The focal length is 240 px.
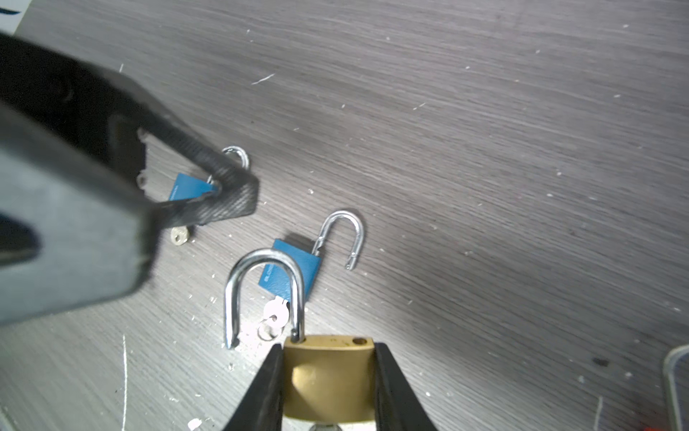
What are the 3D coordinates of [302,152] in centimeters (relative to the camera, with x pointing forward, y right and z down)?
(20.0, -2.2, -5.1)

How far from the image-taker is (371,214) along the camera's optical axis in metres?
0.177

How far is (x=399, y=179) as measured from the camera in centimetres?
17.6

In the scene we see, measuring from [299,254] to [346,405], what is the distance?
0.323 feet

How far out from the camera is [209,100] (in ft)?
0.769

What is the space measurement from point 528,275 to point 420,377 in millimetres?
89

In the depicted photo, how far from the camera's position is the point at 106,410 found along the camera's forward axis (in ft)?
0.674

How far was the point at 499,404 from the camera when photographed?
139 mm

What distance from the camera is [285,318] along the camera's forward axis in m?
0.176

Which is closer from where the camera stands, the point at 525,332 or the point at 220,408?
the point at 525,332

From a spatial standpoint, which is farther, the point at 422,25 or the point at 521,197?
the point at 422,25

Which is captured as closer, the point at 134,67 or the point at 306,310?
the point at 306,310

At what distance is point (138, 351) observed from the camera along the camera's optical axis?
20.7 centimetres

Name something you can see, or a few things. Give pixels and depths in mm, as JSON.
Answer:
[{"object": "brass padlock", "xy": [328, 377], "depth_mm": 85}]

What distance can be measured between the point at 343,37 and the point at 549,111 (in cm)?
16.4

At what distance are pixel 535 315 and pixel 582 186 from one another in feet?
0.264

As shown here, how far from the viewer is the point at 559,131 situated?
15.7cm

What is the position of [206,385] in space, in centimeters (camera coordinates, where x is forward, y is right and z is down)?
(18.7, -9.5, 12.1)
